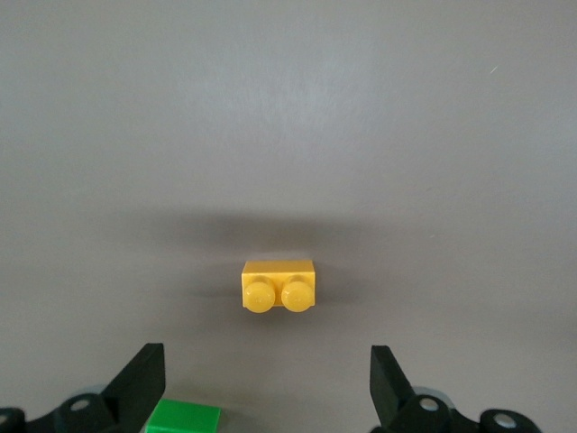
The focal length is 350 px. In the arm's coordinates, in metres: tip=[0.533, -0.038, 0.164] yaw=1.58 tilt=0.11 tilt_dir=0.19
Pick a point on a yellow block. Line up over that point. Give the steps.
Yellow block: at (279, 284)
Where the gripper would land: (276, 251)
Offset right in the picture ~ 0.003 m
Offset up in the picture ~ -0.020 m
Picture right, in the arm's axes = (cos(yaw), sin(yaw)) = (cos(1.58), sin(1.58)) = (-0.009, 1.000)
Picture up, in the arm's axes = (-sin(yaw), cos(yaw)) = (-1.000, -0.009)
Move = offset right * picture right + offset up * picture up = 0.003 * (-0.009, 1.000) + (-0.020) * (-1.000, -0.009) = (0.020, 0.003) m
Target = tip + move = (0.533, -0.038) + (0.020, 0.003) = (0.553, -0.035) m
Length of the move = sqrt(0.020**2 + 0.003**2) = 0.02022 m
Lined up before the move (within 0.02 m)? 0.02022 >= 0.02, so no
